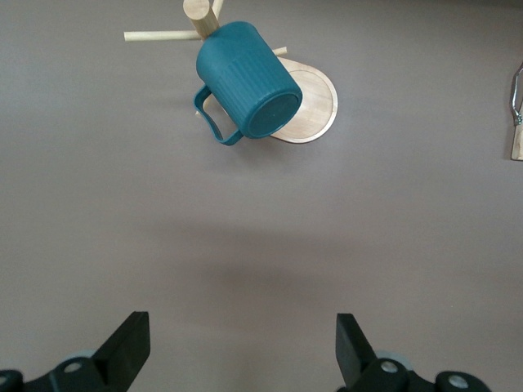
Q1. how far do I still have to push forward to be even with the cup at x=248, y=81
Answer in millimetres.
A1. 164

